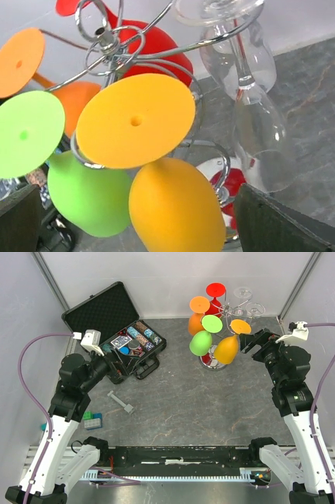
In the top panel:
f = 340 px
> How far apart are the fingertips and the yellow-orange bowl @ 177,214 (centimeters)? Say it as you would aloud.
Eleven centimetres.
